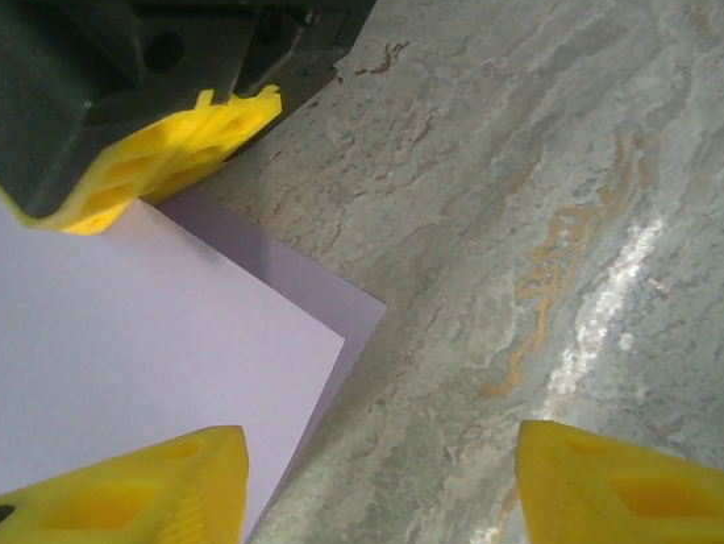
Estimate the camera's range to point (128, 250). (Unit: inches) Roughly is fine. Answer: Roughly 5 in.
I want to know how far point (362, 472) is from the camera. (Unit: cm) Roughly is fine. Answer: About 13 cm.
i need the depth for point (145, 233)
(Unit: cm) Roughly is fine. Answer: Approximately 13 cm.
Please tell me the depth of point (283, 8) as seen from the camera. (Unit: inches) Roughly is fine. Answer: It's roughly 3 in from the lens.
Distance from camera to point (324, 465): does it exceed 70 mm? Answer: yep
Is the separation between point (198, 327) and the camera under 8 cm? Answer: nope
